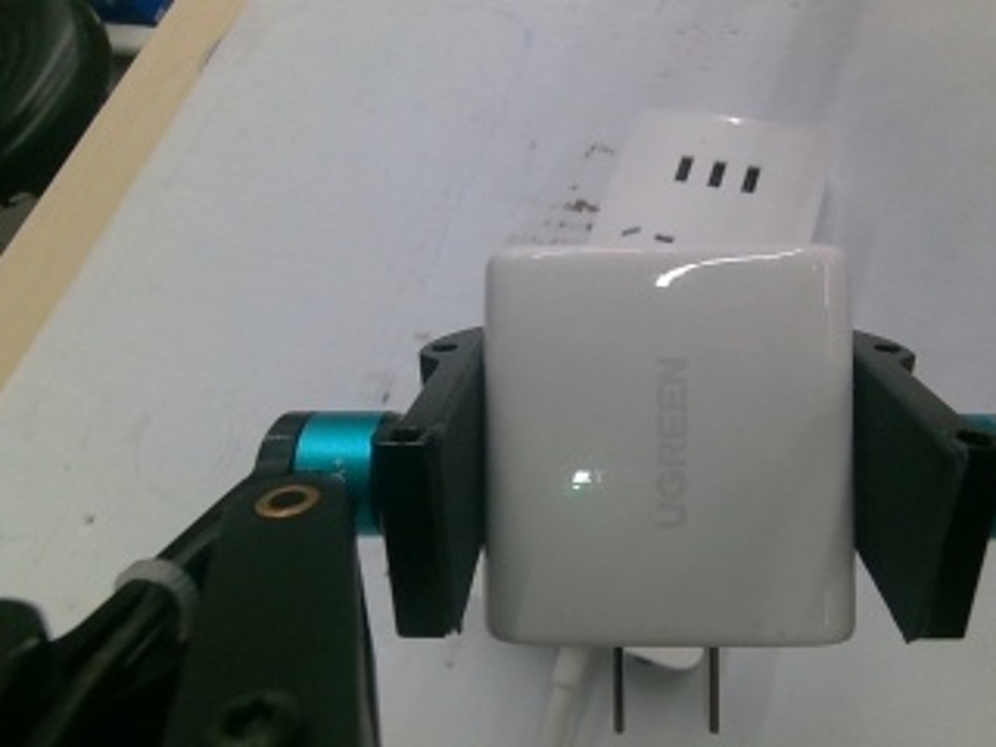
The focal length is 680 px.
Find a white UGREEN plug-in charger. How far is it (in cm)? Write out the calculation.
Position in the image: (667, 350)
Opposite edges: (487, 379), (848, 379)
Span in the image = 848 - 487 = 361 px
Actual span ≈ 4.9 cm
Depth = focal length * actual span / span in the image = 680 * 4.9 / 361 = 9.2 cm
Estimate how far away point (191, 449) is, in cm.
30.8
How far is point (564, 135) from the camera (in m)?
0.33
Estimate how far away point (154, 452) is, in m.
0.31
